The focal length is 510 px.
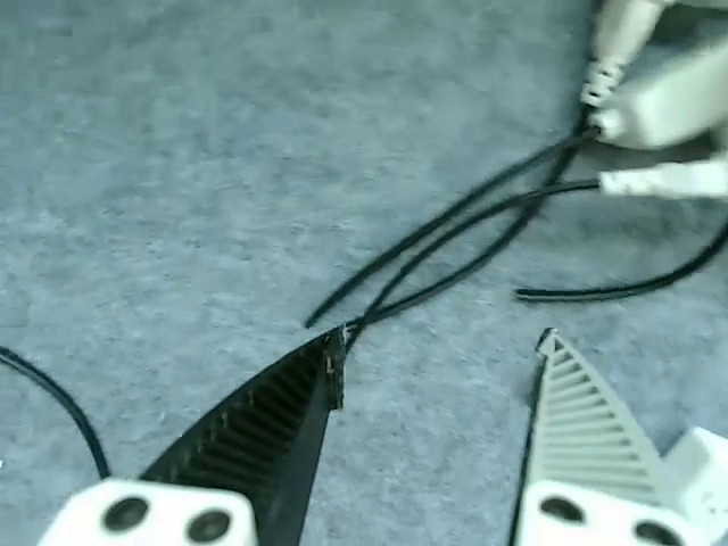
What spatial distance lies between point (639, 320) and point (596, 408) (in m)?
0.128

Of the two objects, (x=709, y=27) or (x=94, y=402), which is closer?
(x=709, y=27)

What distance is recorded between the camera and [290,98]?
182 millimetres

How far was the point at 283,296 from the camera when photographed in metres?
0.199

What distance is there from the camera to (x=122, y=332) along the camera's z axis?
0.662 feet

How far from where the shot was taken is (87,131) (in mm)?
184

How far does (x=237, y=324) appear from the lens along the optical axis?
20.2 cm

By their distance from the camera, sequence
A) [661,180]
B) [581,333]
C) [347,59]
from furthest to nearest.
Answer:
[581,333] > [347,59] > [661,180]

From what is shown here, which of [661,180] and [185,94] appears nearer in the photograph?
[661,180]

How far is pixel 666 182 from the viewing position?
0.508 feet

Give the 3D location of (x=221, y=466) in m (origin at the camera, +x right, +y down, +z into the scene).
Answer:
(-0.024, 0.032, 0.085)

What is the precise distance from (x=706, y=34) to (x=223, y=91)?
17.3cm

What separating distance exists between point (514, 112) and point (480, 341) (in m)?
0.088

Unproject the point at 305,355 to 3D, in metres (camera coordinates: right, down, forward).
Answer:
(-0.013, 0.019, 0.117)

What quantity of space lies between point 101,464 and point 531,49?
0.232m

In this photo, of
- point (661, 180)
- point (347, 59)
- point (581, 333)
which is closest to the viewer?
point (661, 180)

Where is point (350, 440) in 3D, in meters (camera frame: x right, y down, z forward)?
(-0.005, 0.070, 0.215)

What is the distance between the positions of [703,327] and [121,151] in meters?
0.235

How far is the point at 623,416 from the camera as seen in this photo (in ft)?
0.312

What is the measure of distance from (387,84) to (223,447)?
0.138m

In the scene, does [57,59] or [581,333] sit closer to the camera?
[57,59]

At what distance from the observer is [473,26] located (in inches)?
7.04

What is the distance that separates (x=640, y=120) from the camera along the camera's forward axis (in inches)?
6.46
